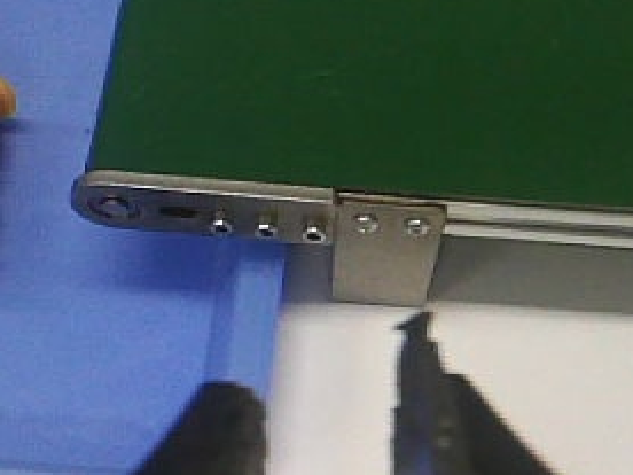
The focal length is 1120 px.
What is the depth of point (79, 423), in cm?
36.5
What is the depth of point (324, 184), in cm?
33.7
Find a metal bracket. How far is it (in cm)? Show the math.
Position in the image: (386, 239)
Opposite edges: (335, 245), (437, 256)
Apparent size = √((437 − 335)² + (256 − 245)²) = 103 px
Real size ≈ 3.3 cm
Depth = focal length × real size ÷ apparent size = 1120 × 3.3 ÷ 103 = 35.9 cm
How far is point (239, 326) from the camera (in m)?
0.354
